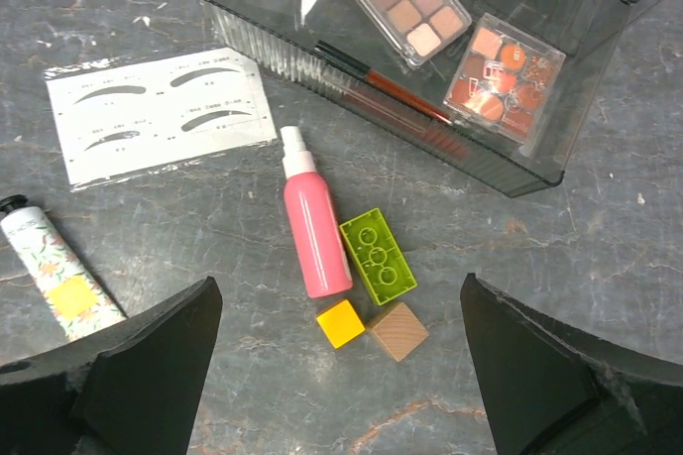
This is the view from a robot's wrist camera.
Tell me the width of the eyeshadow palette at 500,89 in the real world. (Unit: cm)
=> Just about 6.3 cm.
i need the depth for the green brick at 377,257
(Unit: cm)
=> Maybe 32.0 cm.
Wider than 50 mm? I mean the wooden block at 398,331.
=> nope
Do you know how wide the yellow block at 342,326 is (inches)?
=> Best guess: 1.0 in.
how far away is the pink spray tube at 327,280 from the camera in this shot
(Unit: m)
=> It's about 0.293 m away.
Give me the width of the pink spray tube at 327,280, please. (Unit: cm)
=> About 3.1 cm across.
